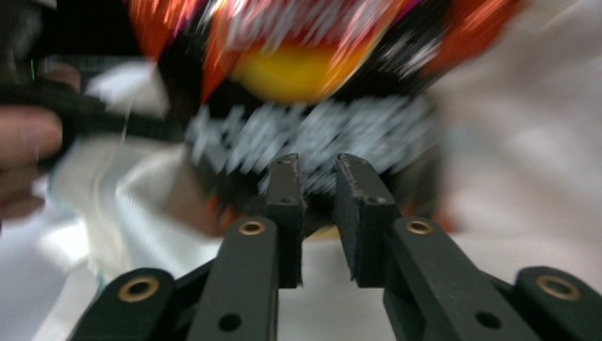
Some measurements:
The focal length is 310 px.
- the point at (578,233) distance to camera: 18.9 cm.
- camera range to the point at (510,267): 18.2 cm.
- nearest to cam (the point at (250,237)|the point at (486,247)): The point at (250,237).
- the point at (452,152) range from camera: 26.2 cm.
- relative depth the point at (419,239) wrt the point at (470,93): -25.3 cm.
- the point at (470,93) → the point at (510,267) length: 20.3 cm.
